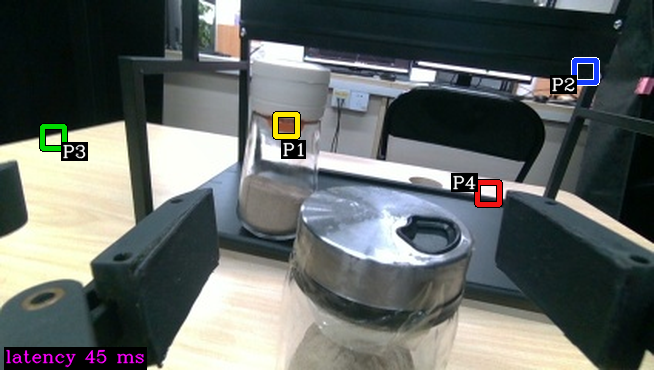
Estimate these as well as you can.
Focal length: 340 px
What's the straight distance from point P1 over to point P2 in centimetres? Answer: roughly 32.5cm
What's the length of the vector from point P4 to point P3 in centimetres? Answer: Roughly 77.0cm.
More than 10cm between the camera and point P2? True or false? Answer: true
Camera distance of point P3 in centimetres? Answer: It's about 59.4cm away.
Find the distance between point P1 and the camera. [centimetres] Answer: Around 30.6cm.
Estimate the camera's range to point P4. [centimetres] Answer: 57.4cm from the camera.
